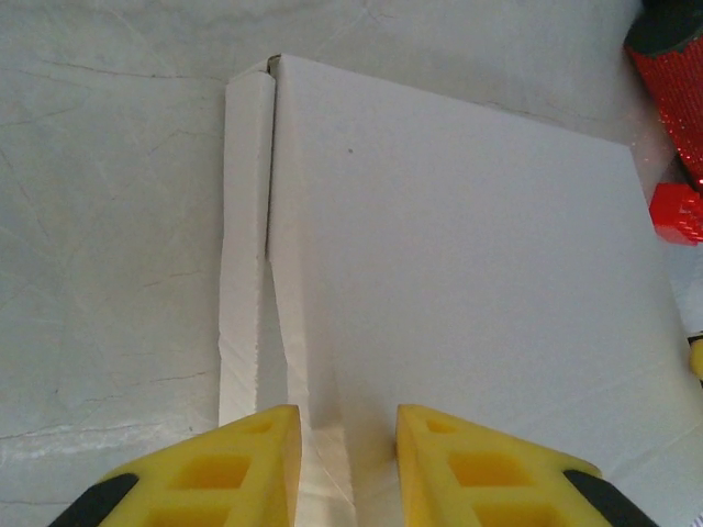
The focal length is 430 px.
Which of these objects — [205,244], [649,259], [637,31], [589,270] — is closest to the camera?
[205,244]

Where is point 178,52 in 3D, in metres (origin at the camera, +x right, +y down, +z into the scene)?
(-0.045, -0.058, 0.117)

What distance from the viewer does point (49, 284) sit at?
0.111m

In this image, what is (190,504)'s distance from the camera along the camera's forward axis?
0.058m

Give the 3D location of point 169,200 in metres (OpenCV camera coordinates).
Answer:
(-0.051, -0.019, 0.124)

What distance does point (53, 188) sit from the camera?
10.7cm

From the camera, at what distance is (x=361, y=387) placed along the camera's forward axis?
9.6 cm

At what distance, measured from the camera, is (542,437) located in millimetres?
131

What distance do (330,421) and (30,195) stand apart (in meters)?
0.091

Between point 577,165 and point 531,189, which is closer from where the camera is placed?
point 531,189

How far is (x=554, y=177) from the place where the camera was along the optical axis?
0.161m

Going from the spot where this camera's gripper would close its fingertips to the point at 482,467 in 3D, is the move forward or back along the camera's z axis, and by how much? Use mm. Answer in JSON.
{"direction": "back", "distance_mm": 21}

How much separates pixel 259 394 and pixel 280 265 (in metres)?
0.037

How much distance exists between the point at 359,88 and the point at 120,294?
88 millimetres

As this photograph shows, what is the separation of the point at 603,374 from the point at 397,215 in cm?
10.8

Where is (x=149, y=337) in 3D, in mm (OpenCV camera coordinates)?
(-59, 22, 129)

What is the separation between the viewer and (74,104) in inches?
4.17

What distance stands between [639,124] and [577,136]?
147 millimetres

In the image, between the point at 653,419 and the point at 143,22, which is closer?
the point at 143,22

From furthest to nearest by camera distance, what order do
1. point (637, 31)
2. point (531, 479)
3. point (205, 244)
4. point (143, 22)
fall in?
point (637, 31)
point (205, 244)
point (143, 22)
point (531, 479)

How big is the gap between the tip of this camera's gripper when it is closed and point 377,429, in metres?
0.007

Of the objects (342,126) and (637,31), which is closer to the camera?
(342,126)

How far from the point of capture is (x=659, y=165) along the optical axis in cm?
31.2

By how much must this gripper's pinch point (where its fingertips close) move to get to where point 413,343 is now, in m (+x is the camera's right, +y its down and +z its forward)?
(0.016, -0.016, 0.014)

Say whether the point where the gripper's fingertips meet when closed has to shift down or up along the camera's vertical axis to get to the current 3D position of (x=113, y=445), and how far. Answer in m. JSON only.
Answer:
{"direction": "down", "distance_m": 0.020}

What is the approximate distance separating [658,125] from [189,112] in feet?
1.046

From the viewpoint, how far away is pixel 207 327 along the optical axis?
0.139 m
